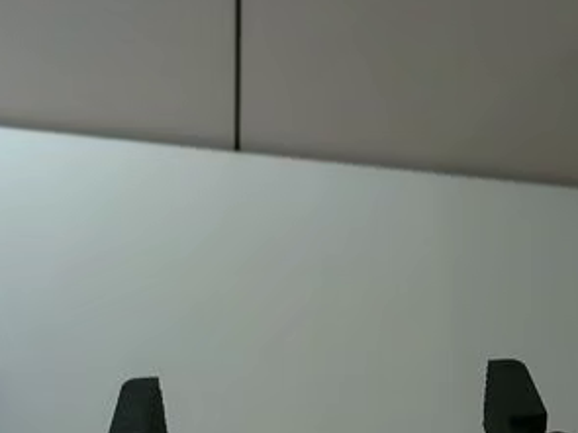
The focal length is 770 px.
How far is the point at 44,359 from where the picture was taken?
0.40 m

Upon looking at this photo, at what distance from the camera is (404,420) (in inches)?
14.86

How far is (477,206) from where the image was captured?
544 millimetres

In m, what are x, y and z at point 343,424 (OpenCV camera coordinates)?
(0.027, 0.100, 0.375)

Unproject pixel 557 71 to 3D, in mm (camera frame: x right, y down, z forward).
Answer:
(187, -101, 532)

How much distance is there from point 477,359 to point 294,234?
0.486ft

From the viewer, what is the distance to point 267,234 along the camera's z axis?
0.51m

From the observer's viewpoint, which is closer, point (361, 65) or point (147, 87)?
point (361, 65)

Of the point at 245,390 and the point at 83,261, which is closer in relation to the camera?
the point at 245,390

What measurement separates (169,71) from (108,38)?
51 mm

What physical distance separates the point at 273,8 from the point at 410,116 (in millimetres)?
127

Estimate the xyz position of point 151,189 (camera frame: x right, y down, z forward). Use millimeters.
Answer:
(-96, -20, 544)

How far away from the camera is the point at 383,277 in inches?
18.59

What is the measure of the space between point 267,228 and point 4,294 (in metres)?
0.17

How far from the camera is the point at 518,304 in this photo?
1.496ft

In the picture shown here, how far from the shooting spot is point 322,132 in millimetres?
588

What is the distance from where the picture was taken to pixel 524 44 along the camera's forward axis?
0.53 m

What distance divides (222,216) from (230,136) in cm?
10.3

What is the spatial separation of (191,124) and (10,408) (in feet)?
0.94

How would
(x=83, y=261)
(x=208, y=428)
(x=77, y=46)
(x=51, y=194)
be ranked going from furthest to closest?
(x=77, y=46)
(x=51, y=194)
(x=83, y=261)
(x=208, y=428)

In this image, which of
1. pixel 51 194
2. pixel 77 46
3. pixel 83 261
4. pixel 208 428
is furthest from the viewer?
pixel 77 46

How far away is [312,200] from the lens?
541 mm
